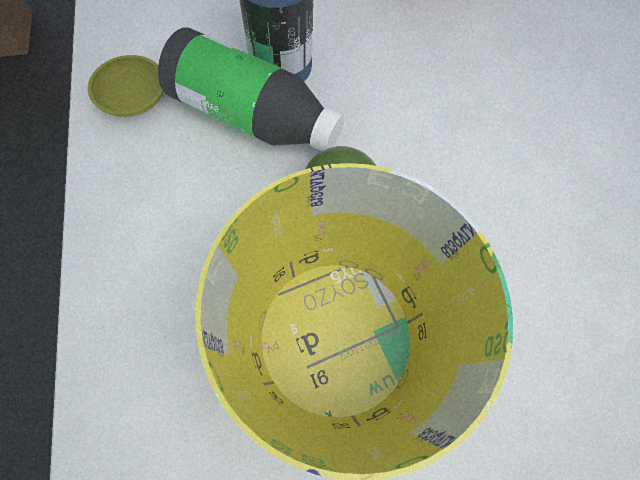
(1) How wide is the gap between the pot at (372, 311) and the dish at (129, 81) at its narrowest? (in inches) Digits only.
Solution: 6.7
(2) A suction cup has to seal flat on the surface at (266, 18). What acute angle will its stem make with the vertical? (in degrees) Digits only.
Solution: 90
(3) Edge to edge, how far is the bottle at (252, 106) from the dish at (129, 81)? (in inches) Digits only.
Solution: 0.3
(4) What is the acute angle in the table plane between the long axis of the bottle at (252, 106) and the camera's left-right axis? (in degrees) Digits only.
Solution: 28
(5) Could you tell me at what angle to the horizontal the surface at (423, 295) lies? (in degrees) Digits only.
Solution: 80
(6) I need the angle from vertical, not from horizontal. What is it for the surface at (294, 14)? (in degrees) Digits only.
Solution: 0
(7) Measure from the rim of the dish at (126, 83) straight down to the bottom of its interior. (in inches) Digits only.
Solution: 0.4
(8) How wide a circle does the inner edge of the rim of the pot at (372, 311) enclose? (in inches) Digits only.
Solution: 4.9
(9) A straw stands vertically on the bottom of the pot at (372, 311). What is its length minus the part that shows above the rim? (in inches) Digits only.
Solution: 4.3
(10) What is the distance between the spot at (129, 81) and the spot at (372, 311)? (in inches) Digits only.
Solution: 10.7
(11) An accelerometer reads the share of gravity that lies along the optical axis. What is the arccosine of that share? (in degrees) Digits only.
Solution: 21
